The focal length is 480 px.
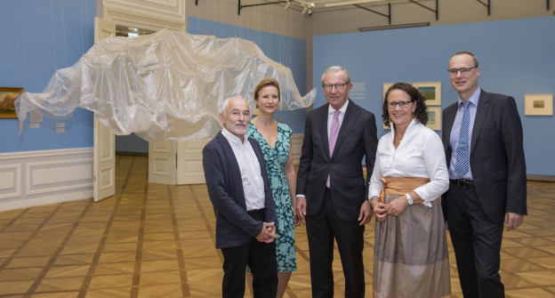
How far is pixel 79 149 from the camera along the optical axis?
725 cm

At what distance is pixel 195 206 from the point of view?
694 centimetres

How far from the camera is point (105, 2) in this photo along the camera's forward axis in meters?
7.38

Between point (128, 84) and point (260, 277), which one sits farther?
point (128, 84)

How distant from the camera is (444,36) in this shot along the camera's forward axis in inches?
391

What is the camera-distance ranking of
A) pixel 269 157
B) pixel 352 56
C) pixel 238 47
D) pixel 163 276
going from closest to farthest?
pixel 269 157
pixel 163 276
pixel 238 47
pixel 352 56

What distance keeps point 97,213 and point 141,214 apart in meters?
0.61

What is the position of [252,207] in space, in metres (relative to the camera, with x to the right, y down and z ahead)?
(-0.13, 0.29, 2.42)

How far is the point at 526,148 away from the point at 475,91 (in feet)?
25.3

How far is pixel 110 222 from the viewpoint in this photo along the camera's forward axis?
5.85 metres

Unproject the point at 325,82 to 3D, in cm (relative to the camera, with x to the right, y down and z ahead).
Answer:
(27, -37, 267)

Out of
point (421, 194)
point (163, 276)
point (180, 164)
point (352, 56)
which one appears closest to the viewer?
point (421, 194)

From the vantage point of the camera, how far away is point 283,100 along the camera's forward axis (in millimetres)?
5035

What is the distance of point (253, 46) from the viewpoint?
16.6 ft

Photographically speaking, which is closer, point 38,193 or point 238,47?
point 238,47

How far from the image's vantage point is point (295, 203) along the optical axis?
2939 millimetres

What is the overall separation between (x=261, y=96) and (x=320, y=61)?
901cm

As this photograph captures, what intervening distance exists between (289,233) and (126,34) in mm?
7396

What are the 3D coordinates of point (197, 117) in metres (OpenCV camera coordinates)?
(-0.73, -0.29, 4.41)

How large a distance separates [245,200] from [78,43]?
5.75m

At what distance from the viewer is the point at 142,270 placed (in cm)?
400

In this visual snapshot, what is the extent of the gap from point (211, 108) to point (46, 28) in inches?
142

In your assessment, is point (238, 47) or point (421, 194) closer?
point (421, 194)
